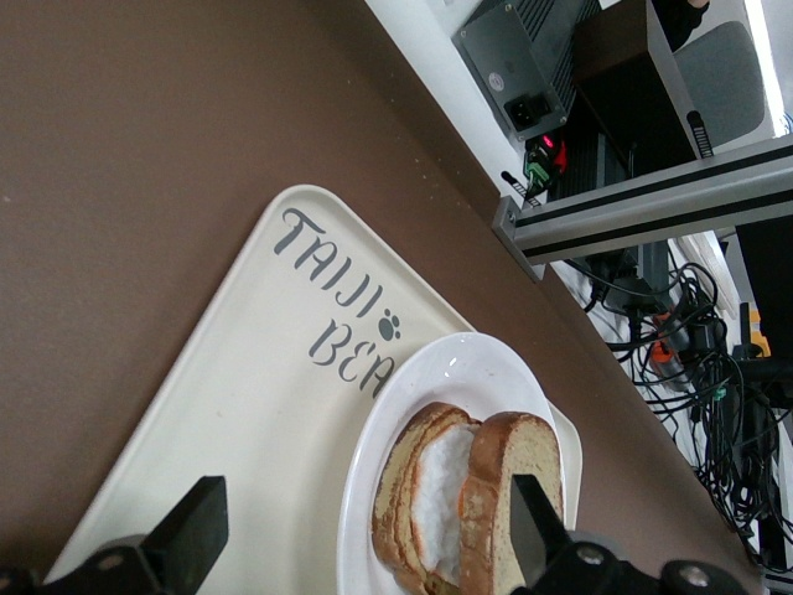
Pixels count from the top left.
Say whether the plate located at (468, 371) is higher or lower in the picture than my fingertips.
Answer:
The plate located at (468, 371) is higher in the picture.
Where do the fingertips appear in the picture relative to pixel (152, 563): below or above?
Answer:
In the picture, the fingertips are above pixel (152, 563).
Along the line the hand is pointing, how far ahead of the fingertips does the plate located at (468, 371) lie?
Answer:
About 0.160 m.
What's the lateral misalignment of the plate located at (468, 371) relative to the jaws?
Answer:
Approximately 0.056 m right.
